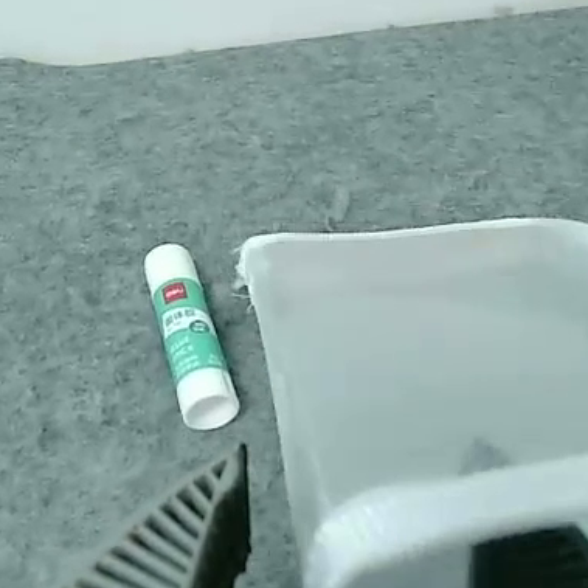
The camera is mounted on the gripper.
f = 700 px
How wide is the glue stick seen at 191,356 from the gripper's point of view?
1: 1.2 cm
2: 2.2 cm
Answer:
2: 2.2 cm
Could you estimate how far the glue stick seen at 191,356 is from the camera?
1: 28.1 cm
2: 9.7 cm
3: 16.5 cm
Answer:
1: 28.1 cm
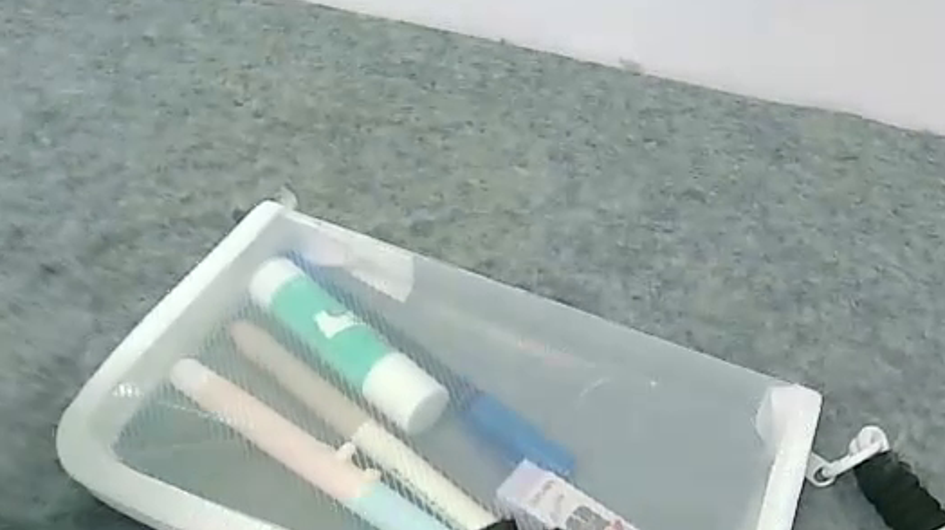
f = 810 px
How wide is the green stick seen at 347,341 from the gripper's point of view?
1: 1.0 cm
2: 2.1 cm
3: 0.5 cm
4: 0.2 cm
Answer:
2: 2.1 cm
Could you estimate how far the green stick seen at 347,341 is from the camera?
1: 60.8 cm
2: 29.0 cm
Answer:
2: 29.0 cm
